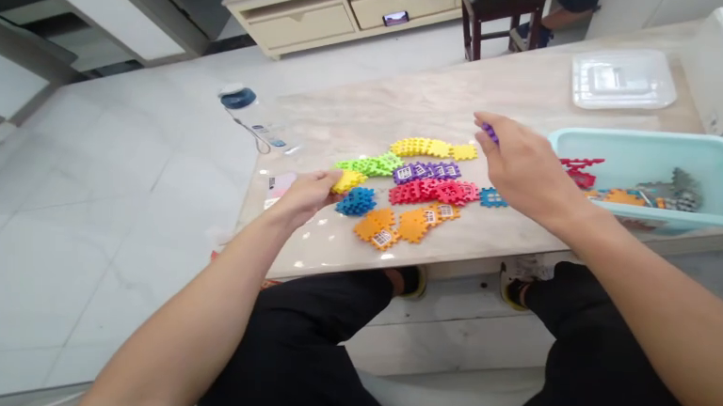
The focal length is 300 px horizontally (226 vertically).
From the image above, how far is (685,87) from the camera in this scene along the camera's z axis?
508 mm

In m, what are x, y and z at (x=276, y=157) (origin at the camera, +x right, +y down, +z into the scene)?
(-0.212, -0.157, 0.799)

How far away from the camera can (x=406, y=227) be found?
1.775 ft

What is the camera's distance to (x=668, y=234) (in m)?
0.383

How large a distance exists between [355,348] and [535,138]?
2.932 ft

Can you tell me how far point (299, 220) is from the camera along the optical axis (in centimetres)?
44.0

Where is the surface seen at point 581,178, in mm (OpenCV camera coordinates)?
(394, -58, 476)

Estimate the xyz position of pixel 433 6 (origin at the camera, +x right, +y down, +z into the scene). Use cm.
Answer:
(38.4, -140.2, 147.6)

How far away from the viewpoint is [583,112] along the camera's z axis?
56.5cm

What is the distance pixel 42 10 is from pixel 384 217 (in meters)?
3.116

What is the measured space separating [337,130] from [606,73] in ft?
2.162

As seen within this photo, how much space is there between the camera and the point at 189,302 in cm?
31.2

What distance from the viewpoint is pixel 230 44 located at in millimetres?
2419

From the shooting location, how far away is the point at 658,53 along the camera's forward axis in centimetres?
55.0

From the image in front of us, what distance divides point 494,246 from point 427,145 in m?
0.306

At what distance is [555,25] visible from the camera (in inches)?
42.64

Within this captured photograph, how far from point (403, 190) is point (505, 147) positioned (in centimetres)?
32.6
